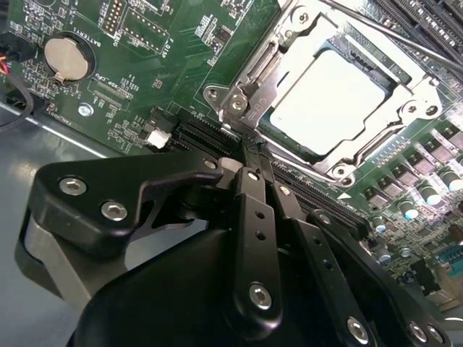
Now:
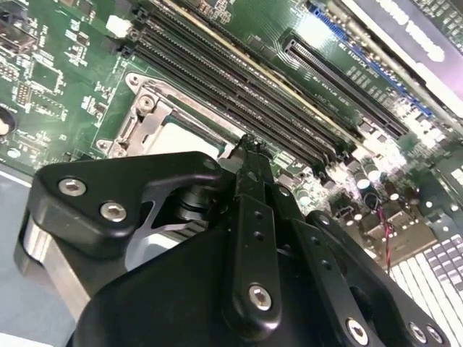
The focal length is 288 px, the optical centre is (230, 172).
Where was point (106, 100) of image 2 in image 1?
[234, 22]
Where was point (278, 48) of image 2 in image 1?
out of view
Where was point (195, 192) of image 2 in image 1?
moved
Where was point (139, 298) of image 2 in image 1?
on the gripper
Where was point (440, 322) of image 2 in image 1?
out of view
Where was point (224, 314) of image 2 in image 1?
on the gripper
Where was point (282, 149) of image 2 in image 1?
out of view
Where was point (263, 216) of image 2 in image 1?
on the gripper
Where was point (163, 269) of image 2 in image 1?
on the gripper
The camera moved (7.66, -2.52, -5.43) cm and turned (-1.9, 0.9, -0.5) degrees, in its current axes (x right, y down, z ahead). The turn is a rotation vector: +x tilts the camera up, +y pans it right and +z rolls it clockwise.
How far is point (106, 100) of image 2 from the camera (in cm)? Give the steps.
Same point in image 1: (234, 22)
Lens distortion: small
Corrected for the turn = (234, 22) rotated by (1.9, -0.9, 0.5) degrees = (231, 10)
Disparity in x = 231 − 106 = 125 px
Pixels from centre = 231 − 230 = 1 px
Depth = (focal length × move right − pixels from centre × move ahead) ÷ disparity = (288 × 7.66 − 1 × (-5.43)) ÷ 125 = (2206.08 − (-5.43)) ÷ 125 = 2211.51 ÷ 125 = 17.7 cm
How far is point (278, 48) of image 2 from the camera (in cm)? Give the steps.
Same point in image 1: out of view, so can't triangulate
Estimated depth ≈ 15.1 cm
